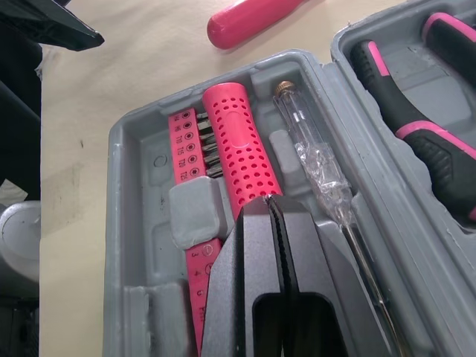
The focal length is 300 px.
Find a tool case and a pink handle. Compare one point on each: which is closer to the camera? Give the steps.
Tool case: pixel (420, 247), depth ≈ 9.7 cm
Pink handle: pixel (248, 172), depth ≈ 12.7 cm
Depths: 9.7 < 12.7
Closer: tool case
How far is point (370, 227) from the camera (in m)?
0.11
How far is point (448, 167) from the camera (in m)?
0.10
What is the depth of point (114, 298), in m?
0.12
